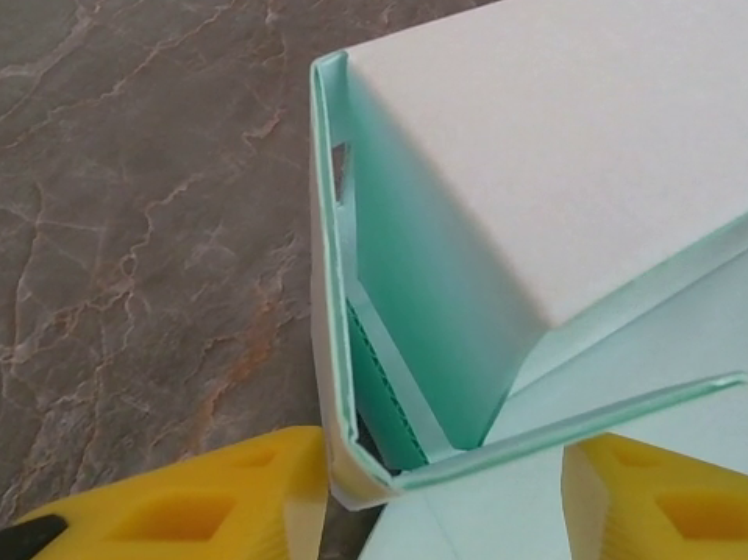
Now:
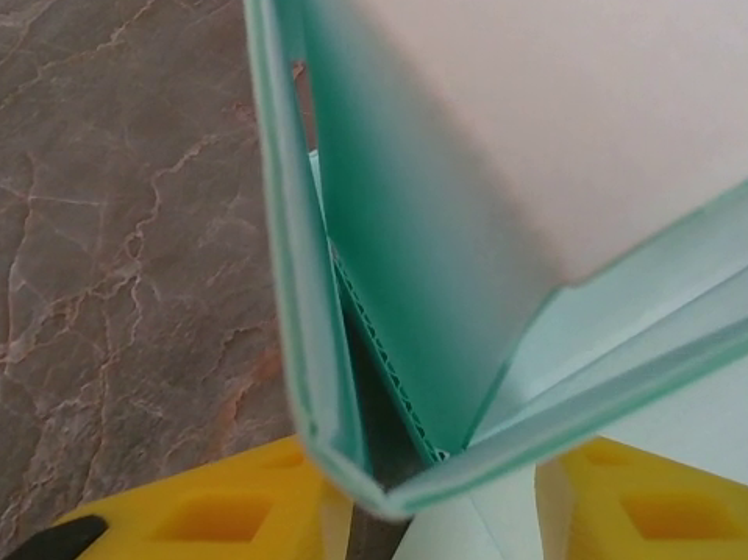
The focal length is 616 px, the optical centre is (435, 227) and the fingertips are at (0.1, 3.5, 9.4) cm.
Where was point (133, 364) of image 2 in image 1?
[125, 366]
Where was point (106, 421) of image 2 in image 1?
[100, 415]
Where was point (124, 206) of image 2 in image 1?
[120, 232]
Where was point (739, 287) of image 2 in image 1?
[654, 322]
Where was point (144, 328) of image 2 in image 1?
[135, 336]
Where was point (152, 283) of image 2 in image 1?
[143, 297]
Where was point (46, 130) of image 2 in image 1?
[53, 165]
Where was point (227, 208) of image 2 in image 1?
[210, 236]
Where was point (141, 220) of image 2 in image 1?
[135, 244]
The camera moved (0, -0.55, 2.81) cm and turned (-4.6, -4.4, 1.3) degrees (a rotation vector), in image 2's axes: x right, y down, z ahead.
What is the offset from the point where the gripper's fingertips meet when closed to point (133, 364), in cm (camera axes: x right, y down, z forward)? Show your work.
Match in image 1: (125, 366)
Lens distortion: small
Corrected for the turn = (125, 366) rotated by (4.6, 4.4, -1.3) degrees = (189, 317)
Parallax in x = 189 - 133 = 56 px
Pixels from centre = 189 - 435 = -246 px
Depth = (focal length * move right - pixels from centre * move ahead) / parallax = (616 * 0 - (-246) * 2.81) / 56 = (0 - (-691.26)) / 56 = 691.26 / 56 = 12.3 cm
Right of the camera = (x - centre x) * depth / focal length = (133 - 435) * 12.3 / 616 = -6.0 cm
Down from the camera = (y - centre y) * depth / focal length = (364 - 227) * 12.3 / 616 = 2.7 cm
From the fingertips = (right, down, depth) - fingertips = (-6.0, 2.7, 12.3) - (0.1, 3.5, 9.4) = (-6.1, -0.8, 2.9) cm
Between the fingers? no
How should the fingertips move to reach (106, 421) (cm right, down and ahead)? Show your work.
Match in image 1: (100, 415)
Lens distortion: small
Corrected for the turn = (100, 415) rotated by (4.6, 4.4, -1.3) degrees = (169, 363)
Parallax in x = 169 - 106 = 63 px
Pixels from centre = 169 - 435 = -266 px
Depth = (focal length * move right - pixels from centre * move ahead) / parallax = (616 * 0 - (-266) * 2.81) / 63 = (0 - (-747.46)) / 63 = 747.46 / 63 = 11.9 cm
Right of the camera = (x - centre x) * depth / focal length = (106 - 435) * 11.9 / 616 = -6.4 cm
Down from the camera = (y - centre y) * depth / focal length = (421 - 227) * 11.9 / 616 = 3.7 cm
From the fingertips = (right, down, depth) - fingertips = (-6.4, 3.7, 11.9) - (0.1, 3.5, 9.4) = (-6.5, 0.2, 2.5) cm
Between the fingers? no
